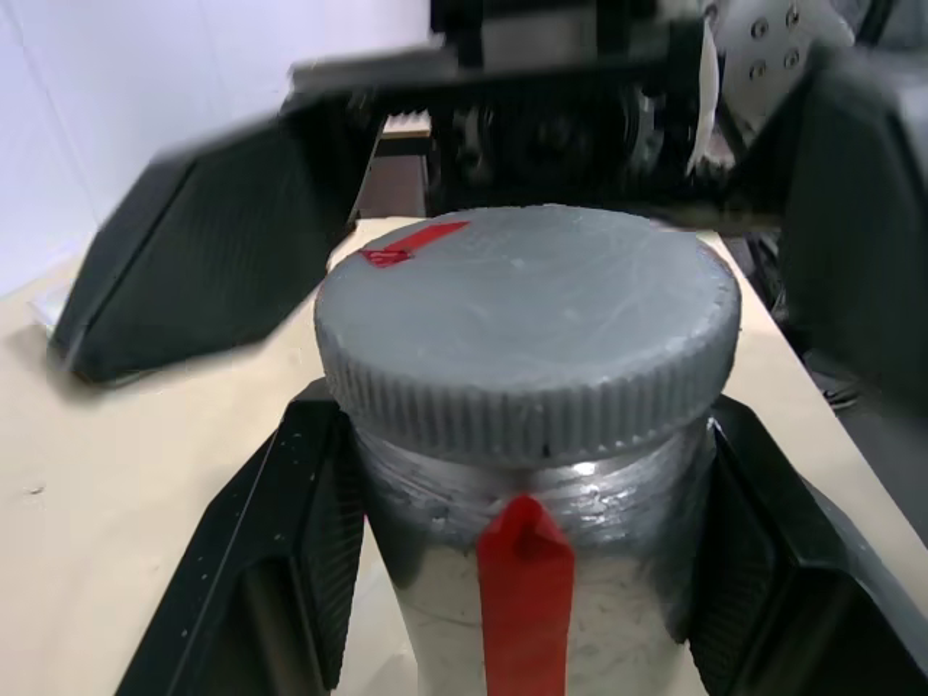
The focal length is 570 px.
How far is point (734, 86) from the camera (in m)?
0.198
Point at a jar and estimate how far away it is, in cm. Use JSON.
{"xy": [529, 611], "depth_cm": 6.4}
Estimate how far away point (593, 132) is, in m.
0.108
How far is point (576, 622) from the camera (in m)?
0.065
